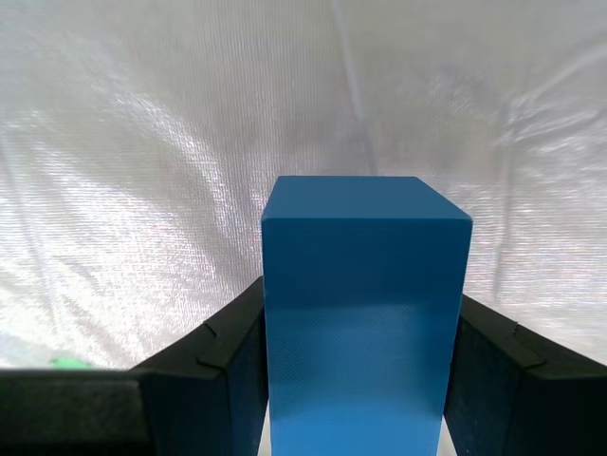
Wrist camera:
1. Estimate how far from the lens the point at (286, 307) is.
2.9 inches
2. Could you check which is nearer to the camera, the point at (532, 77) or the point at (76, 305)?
the point at (532, 77)
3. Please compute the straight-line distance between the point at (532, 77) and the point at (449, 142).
1.2 inches
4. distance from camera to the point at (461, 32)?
4.2 inches
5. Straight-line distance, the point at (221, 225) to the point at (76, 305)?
2.8 inches
